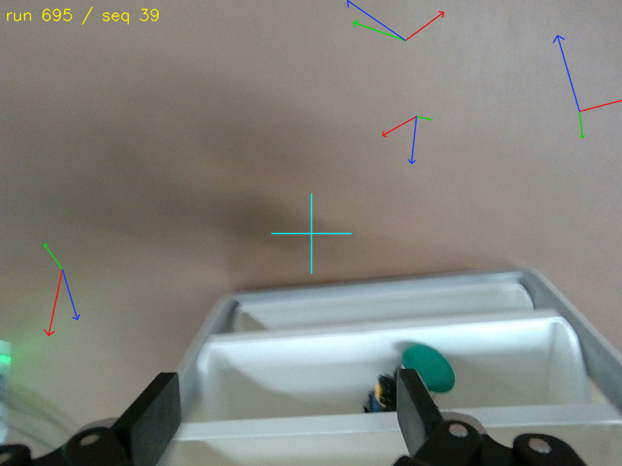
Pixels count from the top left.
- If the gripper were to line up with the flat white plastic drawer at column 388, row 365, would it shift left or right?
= right
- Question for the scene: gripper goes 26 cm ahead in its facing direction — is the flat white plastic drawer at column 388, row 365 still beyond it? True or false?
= False
